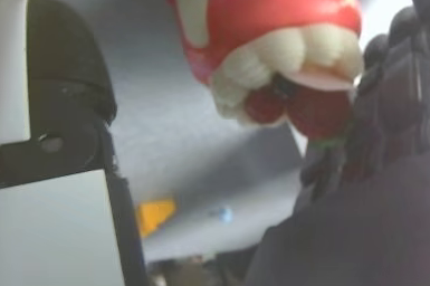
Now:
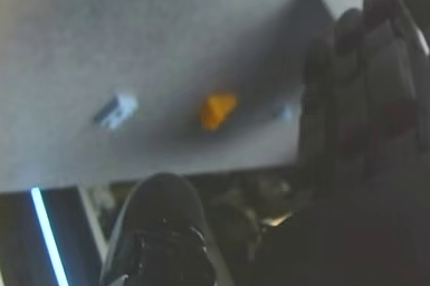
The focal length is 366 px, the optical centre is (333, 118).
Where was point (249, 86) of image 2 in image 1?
[192, 194]
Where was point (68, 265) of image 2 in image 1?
out of view
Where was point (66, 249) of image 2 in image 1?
out of view
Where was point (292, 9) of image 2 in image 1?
[257, 134]
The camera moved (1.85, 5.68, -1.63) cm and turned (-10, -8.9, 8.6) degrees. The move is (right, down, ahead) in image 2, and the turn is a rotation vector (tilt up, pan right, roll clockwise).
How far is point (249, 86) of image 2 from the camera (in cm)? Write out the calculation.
In image 1: (192, 194)
Lens distortion: small
With the camera's turn undone = (192, 194) rotated by (10, 8.9, -8.6) degrees = (264, 142)
Shift in y = 142 - 86 = 56 px
Pixels from centre = 142 - 118 = 24 px
Depth = (focal length × move down - pixels from centre × move ahead) / shift = (366 × 5.68 - 24 × (-1.63)) / 56 = (2078.88 - (-39.12)) / 56 = 2118 / 56 = 37.8 cm
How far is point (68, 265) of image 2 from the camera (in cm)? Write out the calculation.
In image 1: out of view, so can't triangulate
Depth ≈ 54.6 cm
